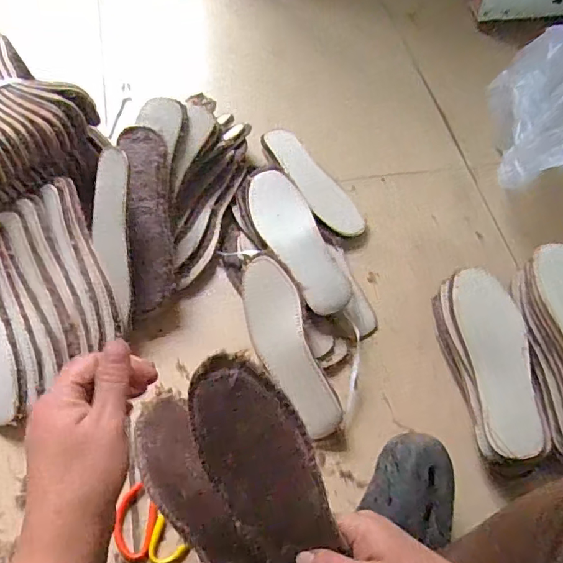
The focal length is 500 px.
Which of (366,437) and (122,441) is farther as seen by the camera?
(366,437)

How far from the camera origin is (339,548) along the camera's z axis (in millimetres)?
364

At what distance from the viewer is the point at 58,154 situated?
2.243ft

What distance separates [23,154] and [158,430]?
0.43 metres

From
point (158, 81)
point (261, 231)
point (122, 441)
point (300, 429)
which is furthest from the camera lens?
point (158, 81)

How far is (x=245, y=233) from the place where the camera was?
2.400ft

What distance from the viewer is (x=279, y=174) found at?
0.74m

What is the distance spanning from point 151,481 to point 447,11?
1111mm

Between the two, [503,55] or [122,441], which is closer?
[122,441]

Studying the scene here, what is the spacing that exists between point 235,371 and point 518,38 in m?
1.02

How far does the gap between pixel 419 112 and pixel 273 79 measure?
0.30 meters

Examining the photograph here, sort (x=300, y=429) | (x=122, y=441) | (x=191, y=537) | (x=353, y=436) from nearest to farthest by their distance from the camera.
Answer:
(x=122, y=441) → (x=300, y=429) → (x=191, y=537) → (x=353, y=436)

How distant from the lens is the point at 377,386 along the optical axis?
0.66 metres

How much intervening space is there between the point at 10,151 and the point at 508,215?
2.465 feet

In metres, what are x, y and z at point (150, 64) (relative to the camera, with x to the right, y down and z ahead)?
(-0.254, -0.419, 0.961)

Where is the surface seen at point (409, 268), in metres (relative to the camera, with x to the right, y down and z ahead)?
(0.194, -0.020, 0.755)

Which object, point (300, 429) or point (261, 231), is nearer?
point (300, 429)

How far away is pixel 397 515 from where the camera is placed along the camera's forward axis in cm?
49.8

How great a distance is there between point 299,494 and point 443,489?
0.703ft

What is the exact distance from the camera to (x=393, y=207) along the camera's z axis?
2.649 ft

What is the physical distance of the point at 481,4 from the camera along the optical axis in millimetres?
1047

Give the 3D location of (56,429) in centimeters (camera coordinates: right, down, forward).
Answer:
(-13.2, 8.7, 29.2)

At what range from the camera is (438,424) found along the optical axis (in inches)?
25.10
